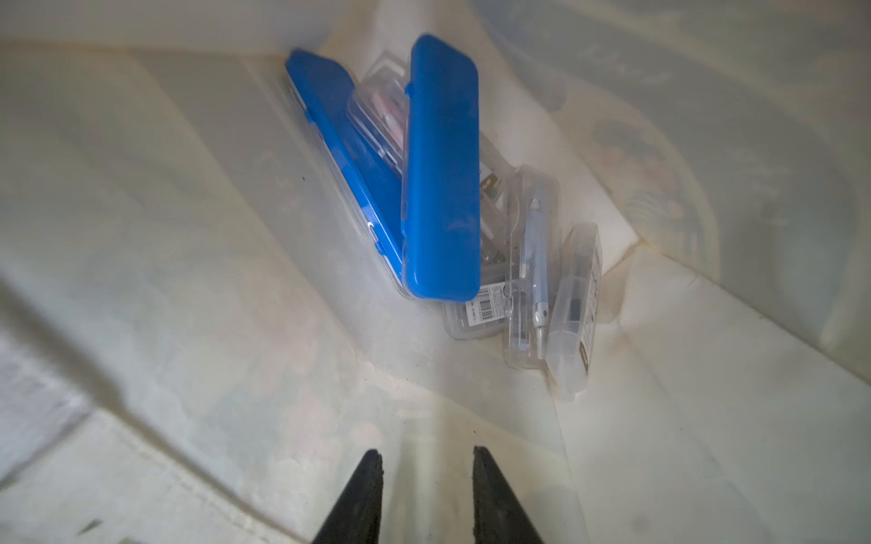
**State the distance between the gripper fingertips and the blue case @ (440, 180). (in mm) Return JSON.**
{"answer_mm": 148}

